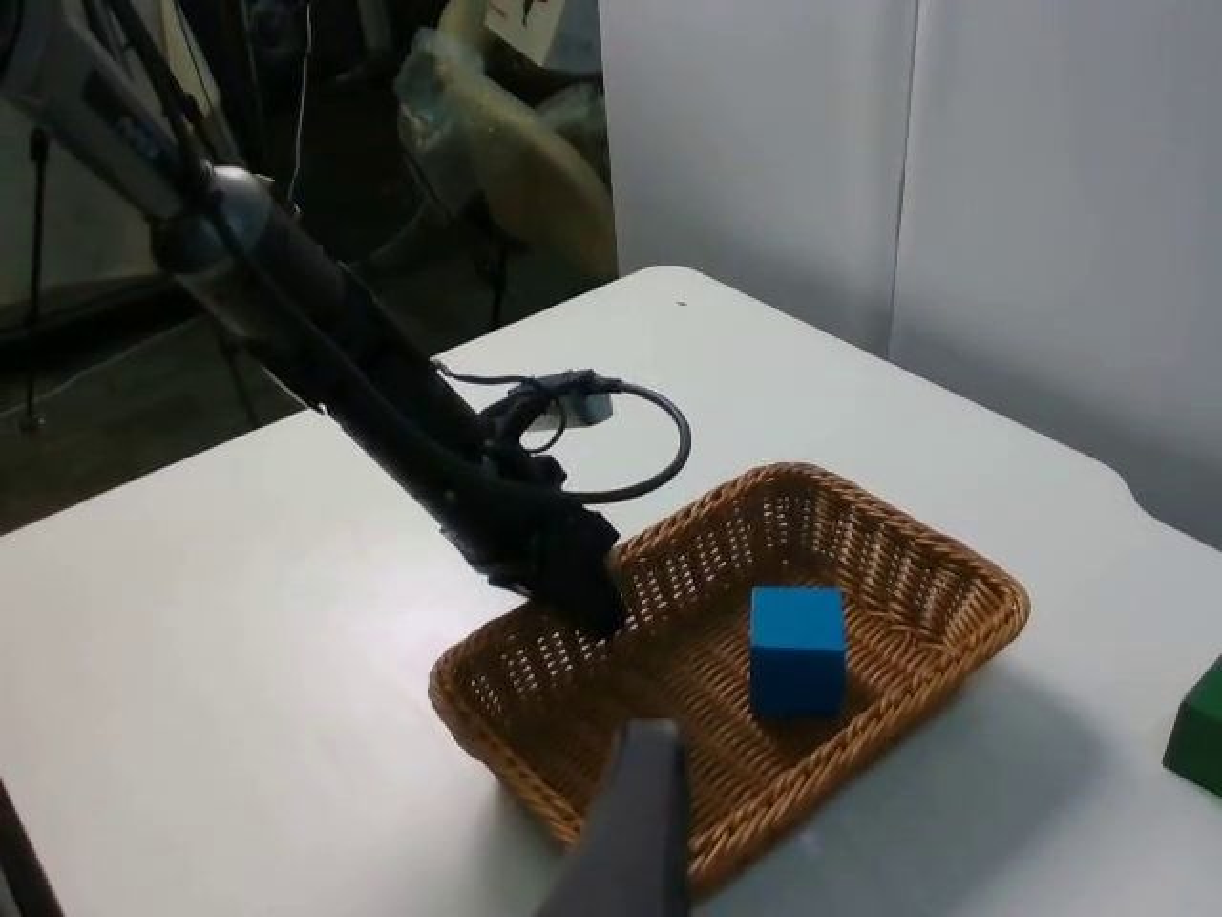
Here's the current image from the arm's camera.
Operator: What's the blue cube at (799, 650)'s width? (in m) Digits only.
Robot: 0.050
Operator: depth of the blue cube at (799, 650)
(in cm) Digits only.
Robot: 61.9
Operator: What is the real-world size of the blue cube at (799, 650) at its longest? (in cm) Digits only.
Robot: 7.2
